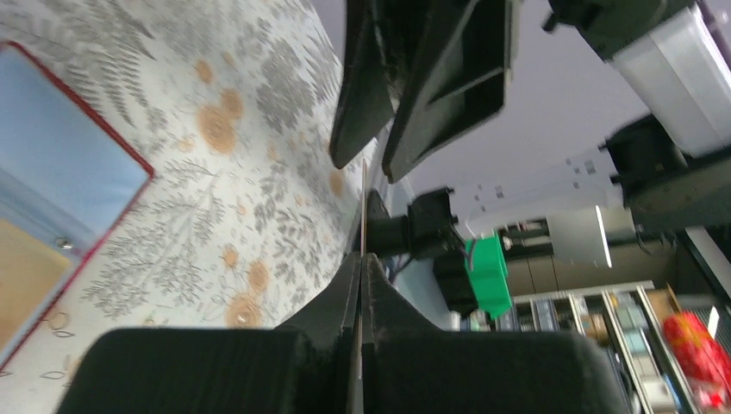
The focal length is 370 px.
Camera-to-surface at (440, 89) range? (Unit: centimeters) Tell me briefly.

The surface at (440, 89) is at a depth of 16.9 cm.

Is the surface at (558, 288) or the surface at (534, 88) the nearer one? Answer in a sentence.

In this photo, of the surface at (558, 288) and the surface at (534, 88), the one closer to the camera is the surface at (534, 88).

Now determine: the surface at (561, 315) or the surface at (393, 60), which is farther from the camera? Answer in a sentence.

When the surface at (561, 315) and the surface at (393, 60) are compared by camera distance, the farther is the surface at (561, 315).

